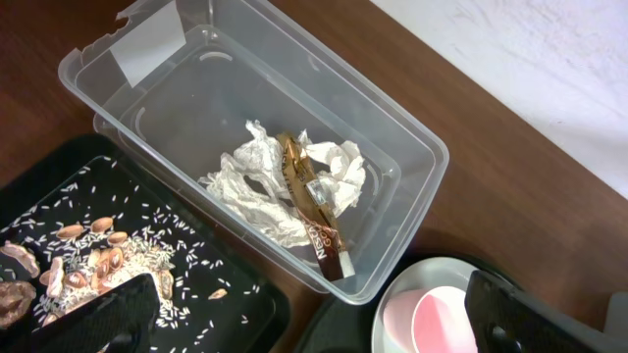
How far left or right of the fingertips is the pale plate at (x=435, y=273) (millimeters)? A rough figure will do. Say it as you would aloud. one hundred forty-seven millimetres right
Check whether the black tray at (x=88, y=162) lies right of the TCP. no
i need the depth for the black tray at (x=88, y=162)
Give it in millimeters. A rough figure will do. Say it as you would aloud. three hundred twenty-eight millimetres
